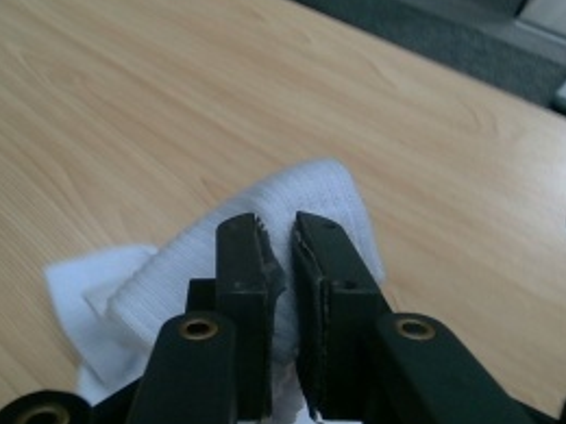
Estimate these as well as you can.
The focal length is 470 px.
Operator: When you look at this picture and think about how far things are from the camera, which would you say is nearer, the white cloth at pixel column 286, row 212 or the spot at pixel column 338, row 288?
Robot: Looks like the spot at pixel column 338, row 288.
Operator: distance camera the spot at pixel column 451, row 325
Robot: Estimated at 27.4 cm.
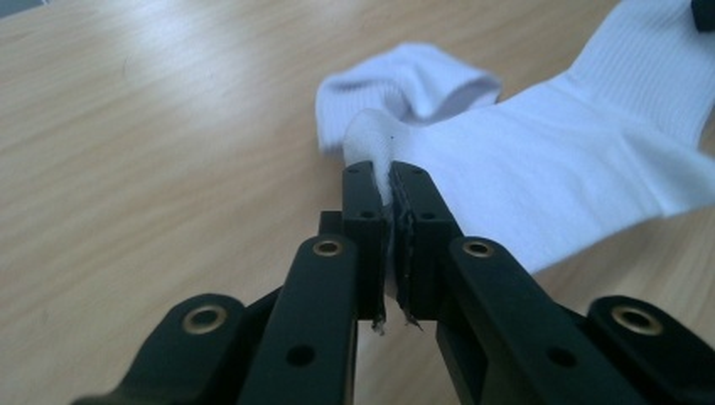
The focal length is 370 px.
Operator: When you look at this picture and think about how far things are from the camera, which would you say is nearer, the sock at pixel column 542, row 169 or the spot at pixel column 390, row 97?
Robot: Looks like the sock at pixel column 542, row 169.
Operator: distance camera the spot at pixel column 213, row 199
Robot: Estimated at 20.7 cm.
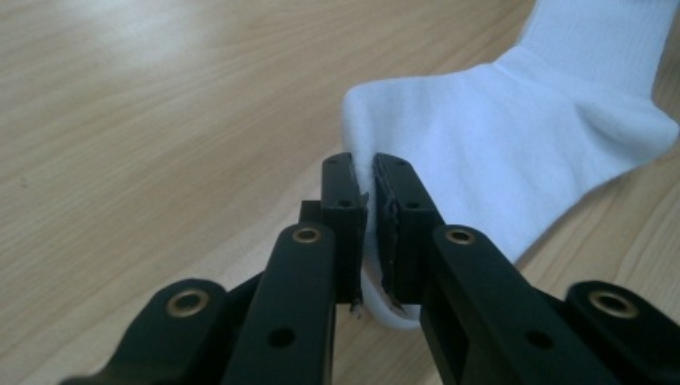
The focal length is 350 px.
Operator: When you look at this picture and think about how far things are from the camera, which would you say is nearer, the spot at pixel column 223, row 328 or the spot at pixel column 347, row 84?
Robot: Looks like the spot at pixel column 223, row 328.
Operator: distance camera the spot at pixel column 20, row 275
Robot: Estimated at 14.4 cm.
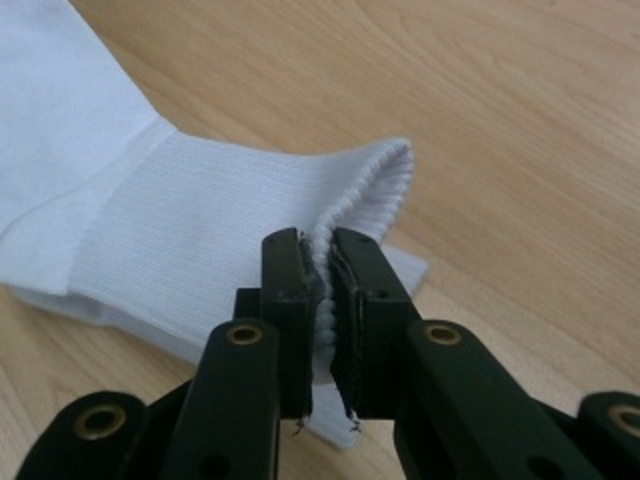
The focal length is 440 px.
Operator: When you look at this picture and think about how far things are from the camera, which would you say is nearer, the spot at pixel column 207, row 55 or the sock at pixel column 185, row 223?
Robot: Looks like the sock at pixel column 185, row 223.
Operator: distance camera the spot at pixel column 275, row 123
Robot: Estimated at 20.3 cm.
